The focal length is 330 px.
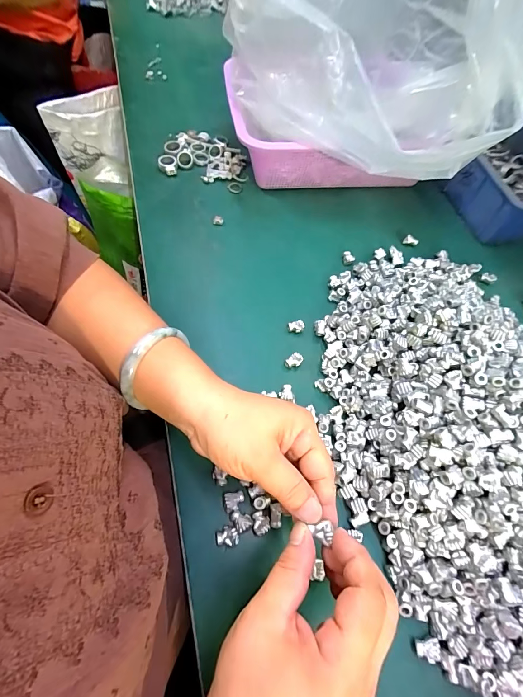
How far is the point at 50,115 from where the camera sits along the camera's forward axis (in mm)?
595

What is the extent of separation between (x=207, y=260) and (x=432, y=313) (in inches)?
10.09

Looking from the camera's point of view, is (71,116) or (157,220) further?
(71,116)

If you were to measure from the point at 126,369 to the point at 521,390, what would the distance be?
0.31 meters

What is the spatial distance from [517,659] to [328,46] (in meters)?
0.55

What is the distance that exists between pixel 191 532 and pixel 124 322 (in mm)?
176

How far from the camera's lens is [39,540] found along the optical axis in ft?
0.50

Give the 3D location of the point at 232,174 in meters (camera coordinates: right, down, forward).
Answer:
(-0.041, -0.247, 0.467)

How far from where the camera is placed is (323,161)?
0.43m

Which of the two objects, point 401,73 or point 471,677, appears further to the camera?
point 401,73

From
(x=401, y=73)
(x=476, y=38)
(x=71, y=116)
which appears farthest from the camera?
(x=71, y=116)

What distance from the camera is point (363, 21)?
22.62 inches

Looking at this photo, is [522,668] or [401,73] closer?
[522,668]

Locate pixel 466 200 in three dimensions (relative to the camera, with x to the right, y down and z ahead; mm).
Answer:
(287, -207, 459)

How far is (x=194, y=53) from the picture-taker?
2.095 feet

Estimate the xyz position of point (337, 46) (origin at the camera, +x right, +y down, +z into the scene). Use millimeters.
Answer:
(77, -306, 333)

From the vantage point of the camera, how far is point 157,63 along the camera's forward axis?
1.875 ft

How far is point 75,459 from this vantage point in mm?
176

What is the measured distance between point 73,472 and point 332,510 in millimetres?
154

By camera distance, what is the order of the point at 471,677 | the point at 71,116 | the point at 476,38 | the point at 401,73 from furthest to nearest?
the point at 71,116 → the point at 401,73 → the point at 476,38 → the point at 471,677

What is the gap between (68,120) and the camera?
0.60 meters

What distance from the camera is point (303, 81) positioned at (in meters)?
0.36

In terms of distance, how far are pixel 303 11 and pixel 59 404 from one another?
417 mm
